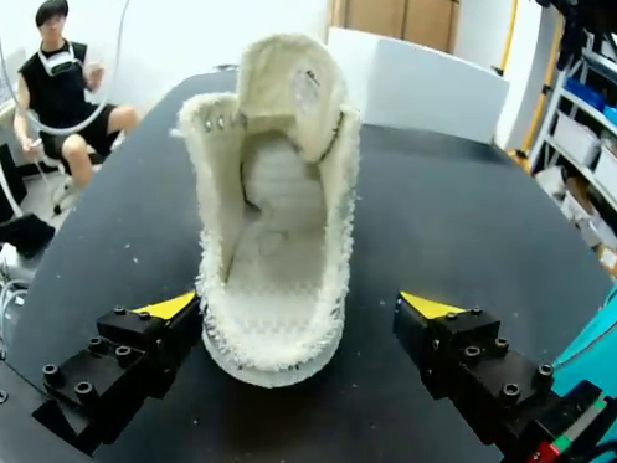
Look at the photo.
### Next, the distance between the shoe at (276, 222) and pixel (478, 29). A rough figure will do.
approximately 208 centimetres

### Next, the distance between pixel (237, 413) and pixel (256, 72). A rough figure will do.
approximately 19 centimetres

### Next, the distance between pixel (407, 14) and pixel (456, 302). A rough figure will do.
approximately 159 centimetres

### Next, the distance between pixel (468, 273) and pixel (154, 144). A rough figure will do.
approximately 37 centimetres

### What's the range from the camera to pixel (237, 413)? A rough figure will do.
approximately 11 centimetres

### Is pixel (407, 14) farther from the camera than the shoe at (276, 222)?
yes

